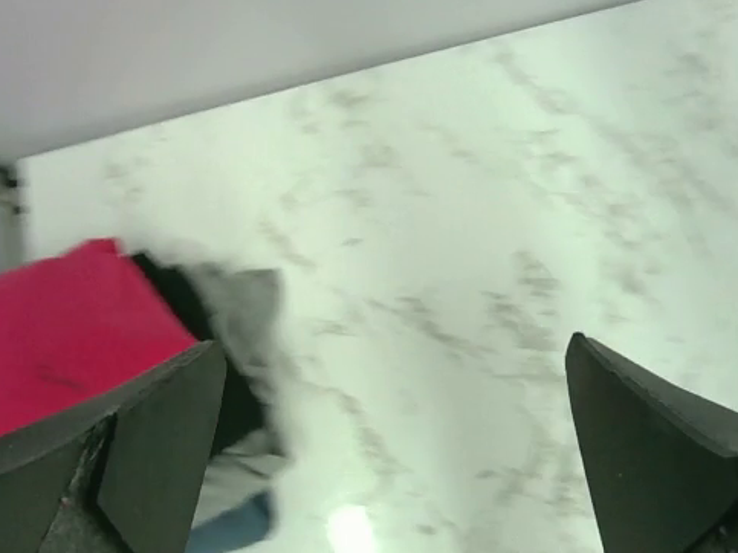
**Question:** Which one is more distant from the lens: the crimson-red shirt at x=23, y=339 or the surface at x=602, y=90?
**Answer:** The surface at x=602, y=90.

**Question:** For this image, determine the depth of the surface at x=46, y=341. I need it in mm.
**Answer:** 398 mm.

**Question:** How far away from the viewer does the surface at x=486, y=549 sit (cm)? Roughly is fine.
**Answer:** 46 cm.

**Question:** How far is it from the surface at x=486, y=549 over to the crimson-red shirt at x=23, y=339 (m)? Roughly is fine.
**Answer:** 0.36 m.

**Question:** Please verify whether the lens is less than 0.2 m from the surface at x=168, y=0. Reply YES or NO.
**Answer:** NO.

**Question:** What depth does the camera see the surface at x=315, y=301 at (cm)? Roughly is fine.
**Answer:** 53 cm.

